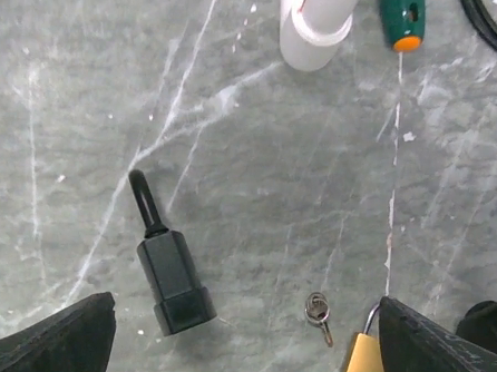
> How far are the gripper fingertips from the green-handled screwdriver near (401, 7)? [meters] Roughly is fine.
~0.23 m
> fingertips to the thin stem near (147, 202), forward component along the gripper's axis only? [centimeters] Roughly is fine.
~10 cm
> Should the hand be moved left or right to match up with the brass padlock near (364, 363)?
right
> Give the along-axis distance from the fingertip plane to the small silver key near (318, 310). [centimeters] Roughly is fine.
~8 cm
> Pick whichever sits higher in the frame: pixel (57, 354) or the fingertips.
the fingertips
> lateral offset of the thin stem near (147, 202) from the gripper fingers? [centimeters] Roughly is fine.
left 6 cm
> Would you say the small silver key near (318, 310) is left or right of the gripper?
right
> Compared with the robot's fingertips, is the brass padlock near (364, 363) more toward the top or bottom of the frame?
bottom
